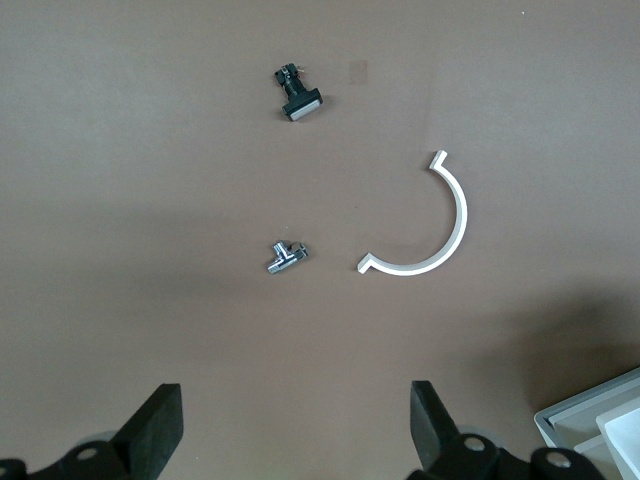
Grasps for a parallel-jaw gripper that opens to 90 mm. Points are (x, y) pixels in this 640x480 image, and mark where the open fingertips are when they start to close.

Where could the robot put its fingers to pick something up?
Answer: [[280, 117], [321, 85]]

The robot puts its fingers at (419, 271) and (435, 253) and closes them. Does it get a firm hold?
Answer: No

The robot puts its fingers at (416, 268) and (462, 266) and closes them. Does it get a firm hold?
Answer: No

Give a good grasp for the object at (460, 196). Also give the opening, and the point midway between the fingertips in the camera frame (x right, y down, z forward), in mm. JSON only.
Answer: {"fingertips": [[438, 239], [457, 251]], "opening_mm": 32, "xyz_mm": [174, 2, 540]}

